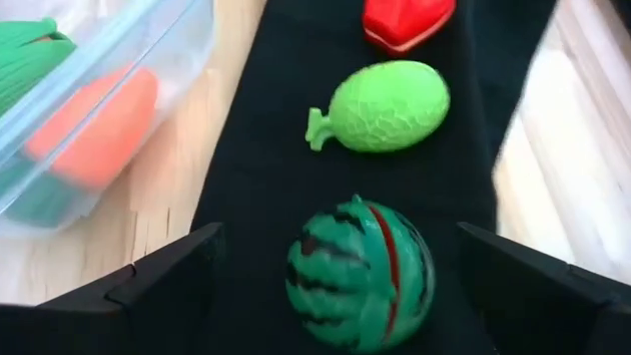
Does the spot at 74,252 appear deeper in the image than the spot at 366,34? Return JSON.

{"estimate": false}

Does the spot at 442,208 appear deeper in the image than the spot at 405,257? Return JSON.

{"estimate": true}

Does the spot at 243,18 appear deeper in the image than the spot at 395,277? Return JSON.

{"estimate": true}

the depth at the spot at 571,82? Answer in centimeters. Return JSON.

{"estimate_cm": 24.9}

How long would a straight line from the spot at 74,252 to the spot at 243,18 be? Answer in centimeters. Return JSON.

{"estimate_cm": 17.9}

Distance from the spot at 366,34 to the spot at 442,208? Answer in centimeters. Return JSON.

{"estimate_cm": 12.8}

